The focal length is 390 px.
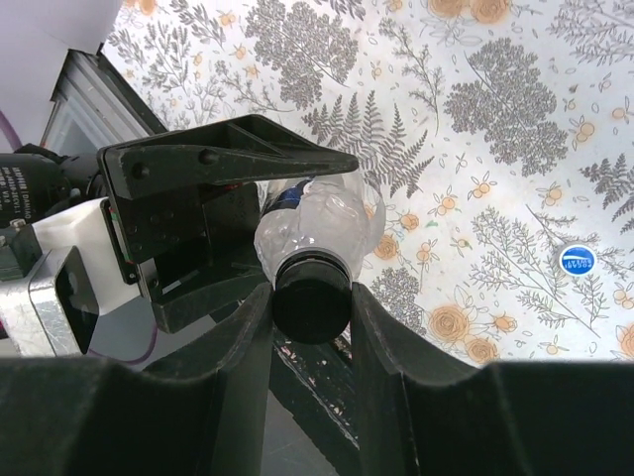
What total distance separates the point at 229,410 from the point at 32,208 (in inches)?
8.59

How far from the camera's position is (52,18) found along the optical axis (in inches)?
21.68

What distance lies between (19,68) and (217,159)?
58.2cm

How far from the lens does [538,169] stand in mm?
357

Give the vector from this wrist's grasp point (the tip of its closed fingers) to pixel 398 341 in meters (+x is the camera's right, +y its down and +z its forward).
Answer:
(0.020, 0.004, -0.060)

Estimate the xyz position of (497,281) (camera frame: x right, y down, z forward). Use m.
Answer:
(0.180, 0.039, 0.386)

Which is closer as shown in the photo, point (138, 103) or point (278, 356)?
point (278, 356)

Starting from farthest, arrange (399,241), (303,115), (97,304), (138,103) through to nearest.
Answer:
(138,103) → (303,115) → (399,241) → (97,304)

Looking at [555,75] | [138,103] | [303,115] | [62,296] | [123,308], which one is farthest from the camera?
[123,308]

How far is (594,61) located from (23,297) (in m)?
0.43

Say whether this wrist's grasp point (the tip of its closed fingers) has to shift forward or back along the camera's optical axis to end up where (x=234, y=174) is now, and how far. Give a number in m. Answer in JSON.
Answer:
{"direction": "forward", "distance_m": 0.051}

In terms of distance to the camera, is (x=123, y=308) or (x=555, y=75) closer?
(x=555, y=75)

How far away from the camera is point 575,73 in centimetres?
33.5

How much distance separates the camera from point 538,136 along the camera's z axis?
35.4cm

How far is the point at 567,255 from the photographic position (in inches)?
13.59

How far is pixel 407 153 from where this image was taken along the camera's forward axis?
407 millimetres

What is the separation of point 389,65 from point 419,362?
0.39 m

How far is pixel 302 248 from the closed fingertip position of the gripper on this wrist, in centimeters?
2.0

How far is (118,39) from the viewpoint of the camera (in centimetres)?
56.3

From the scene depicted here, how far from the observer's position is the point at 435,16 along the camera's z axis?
376mm

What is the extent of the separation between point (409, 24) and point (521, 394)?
43.0 cm

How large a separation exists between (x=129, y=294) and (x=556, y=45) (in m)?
0.39

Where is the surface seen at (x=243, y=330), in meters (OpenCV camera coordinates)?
(-0.018, 0.022, 0.096)

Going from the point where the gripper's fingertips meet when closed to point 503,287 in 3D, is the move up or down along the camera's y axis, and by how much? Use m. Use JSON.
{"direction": "down", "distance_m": 0.025}

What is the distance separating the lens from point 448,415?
0.131ft

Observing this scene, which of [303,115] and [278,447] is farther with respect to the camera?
[278,447]

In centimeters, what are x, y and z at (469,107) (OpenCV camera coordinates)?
(14.7, -13.0, 37.5)
